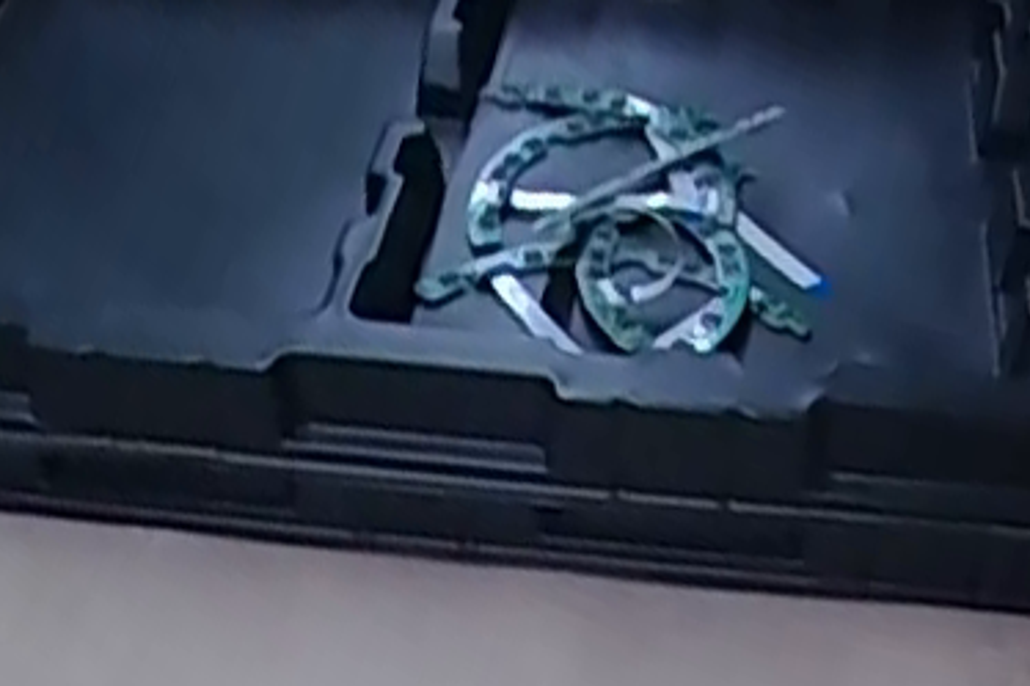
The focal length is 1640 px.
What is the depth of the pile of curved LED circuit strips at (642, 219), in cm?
43.0
